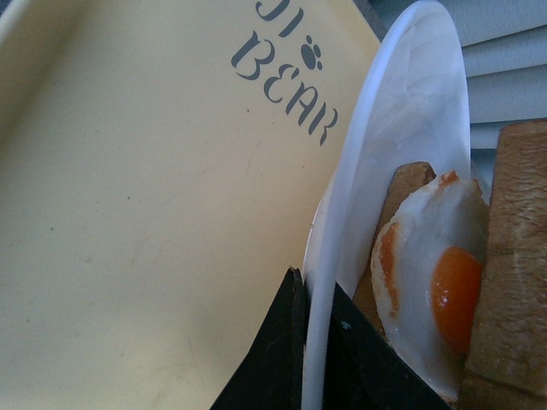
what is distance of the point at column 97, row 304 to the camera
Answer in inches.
It's 3.9 in away.
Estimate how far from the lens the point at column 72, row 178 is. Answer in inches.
It's about 3.8 in away.
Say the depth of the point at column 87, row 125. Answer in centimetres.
Roughly 9.8 cm from the viewpoint.
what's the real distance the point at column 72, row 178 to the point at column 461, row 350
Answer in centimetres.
Close to 12.4 cm.
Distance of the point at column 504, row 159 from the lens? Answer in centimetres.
The depth is 12.0 cm.
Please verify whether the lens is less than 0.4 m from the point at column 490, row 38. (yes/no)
yes
